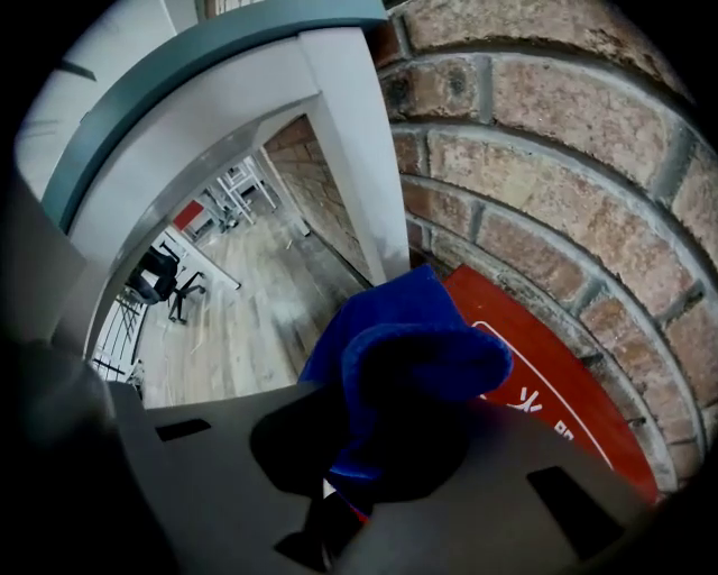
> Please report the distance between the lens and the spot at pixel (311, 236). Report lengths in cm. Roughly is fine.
124 cm
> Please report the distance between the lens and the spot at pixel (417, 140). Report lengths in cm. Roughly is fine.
13 cm
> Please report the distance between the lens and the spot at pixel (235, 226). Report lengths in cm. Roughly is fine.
215 cm
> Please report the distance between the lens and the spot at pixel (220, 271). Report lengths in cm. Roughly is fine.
102 cm
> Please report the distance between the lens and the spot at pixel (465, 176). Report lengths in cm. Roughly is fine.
12 cm
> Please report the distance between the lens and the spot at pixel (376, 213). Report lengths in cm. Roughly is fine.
17 cm
